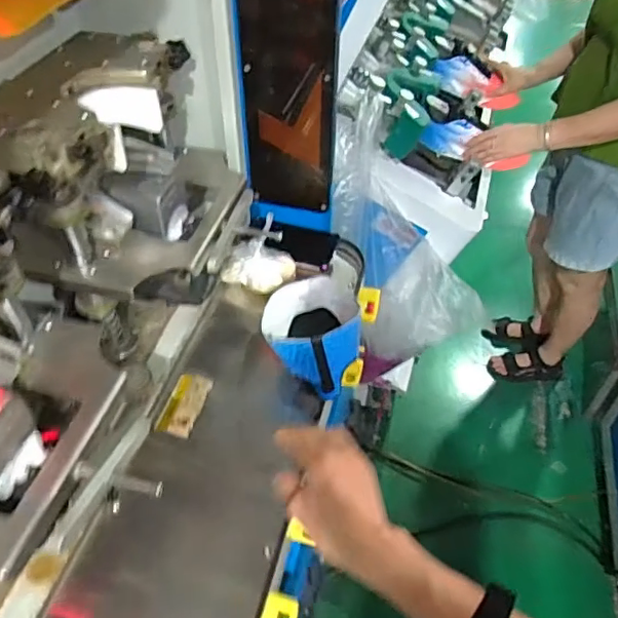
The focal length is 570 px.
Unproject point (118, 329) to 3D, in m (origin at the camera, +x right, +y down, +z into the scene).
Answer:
(-0.274, 0.029, 0.824)

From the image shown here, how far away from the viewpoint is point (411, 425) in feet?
5.79

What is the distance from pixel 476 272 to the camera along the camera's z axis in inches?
86.42

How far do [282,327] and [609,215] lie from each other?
2.917ft

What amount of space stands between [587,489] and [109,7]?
1665 mm

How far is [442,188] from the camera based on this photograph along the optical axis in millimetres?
1251

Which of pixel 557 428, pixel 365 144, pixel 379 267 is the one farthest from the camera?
pixel 557 428

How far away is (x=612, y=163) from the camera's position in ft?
4.01

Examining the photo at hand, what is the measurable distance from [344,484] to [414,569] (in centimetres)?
8.6

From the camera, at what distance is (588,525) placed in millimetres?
1576

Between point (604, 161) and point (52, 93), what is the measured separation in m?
1.10

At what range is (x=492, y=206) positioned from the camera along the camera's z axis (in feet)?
6.84

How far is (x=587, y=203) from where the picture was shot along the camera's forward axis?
1.32 metres

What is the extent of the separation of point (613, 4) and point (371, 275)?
0.73 m

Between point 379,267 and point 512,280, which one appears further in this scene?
point 512,280

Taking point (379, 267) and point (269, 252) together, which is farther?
point (379, 267)

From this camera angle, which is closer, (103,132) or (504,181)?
(103,132)

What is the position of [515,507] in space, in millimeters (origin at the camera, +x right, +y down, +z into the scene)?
(565, 543, 1565)

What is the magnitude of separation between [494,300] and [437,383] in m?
0.54

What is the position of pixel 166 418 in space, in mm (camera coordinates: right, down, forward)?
(-193, 149, 778)

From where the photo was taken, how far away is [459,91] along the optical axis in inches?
54.11

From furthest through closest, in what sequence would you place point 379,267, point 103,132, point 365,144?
point 379,267 → point 365,144 → point 103,132

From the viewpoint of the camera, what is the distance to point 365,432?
167.8 cm
